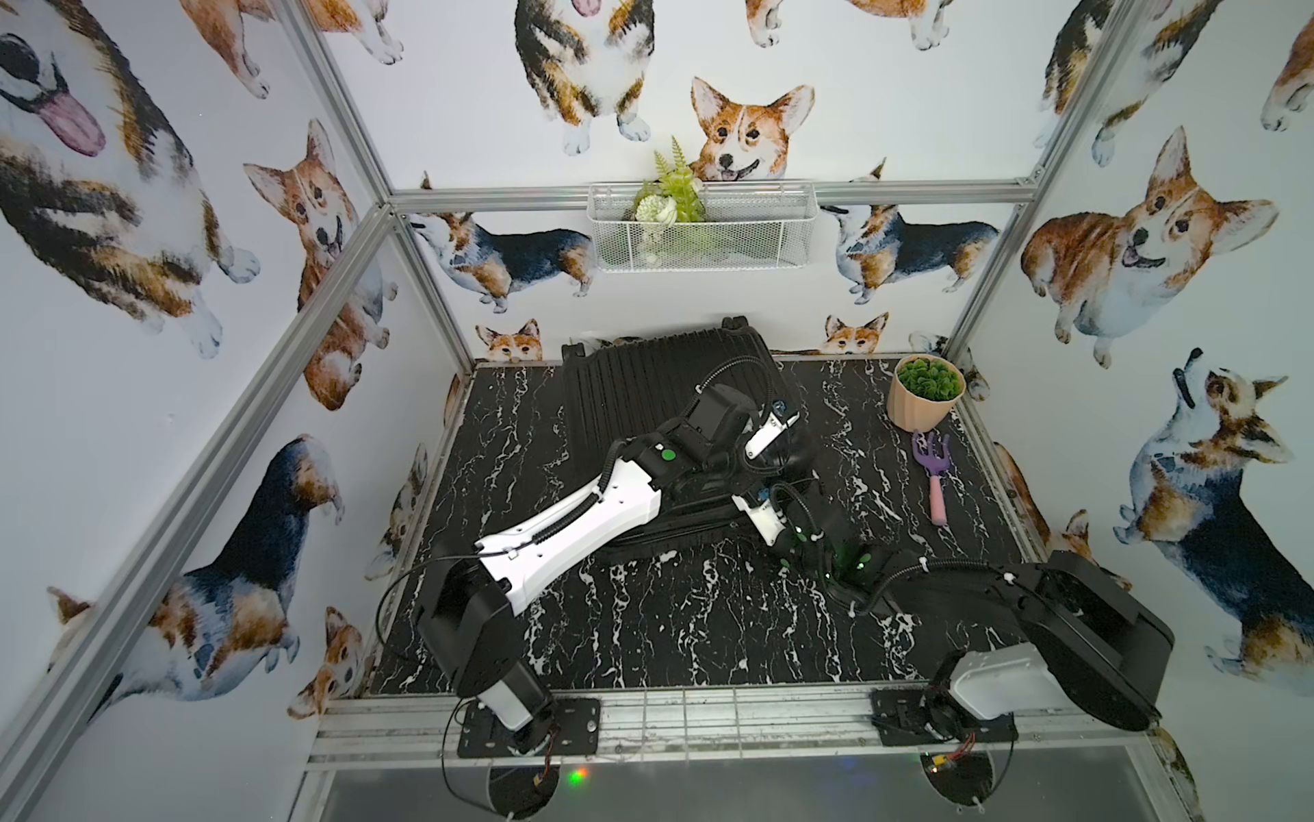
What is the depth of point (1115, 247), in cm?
81.4
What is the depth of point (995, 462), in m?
1.112
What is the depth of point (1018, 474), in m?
1.058
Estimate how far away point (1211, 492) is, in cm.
67.1
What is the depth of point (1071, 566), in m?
0.473
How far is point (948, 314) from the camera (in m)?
1.197
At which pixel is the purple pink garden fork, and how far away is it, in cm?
(933, 459), 106.6 cm
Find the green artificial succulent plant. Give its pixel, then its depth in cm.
(925, 377), 104.9 cm
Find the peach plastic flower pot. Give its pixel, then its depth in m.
(924, 386), 1.037 m
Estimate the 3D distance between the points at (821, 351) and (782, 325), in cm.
13.6
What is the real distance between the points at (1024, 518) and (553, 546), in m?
0.971
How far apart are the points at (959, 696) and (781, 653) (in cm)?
26.6
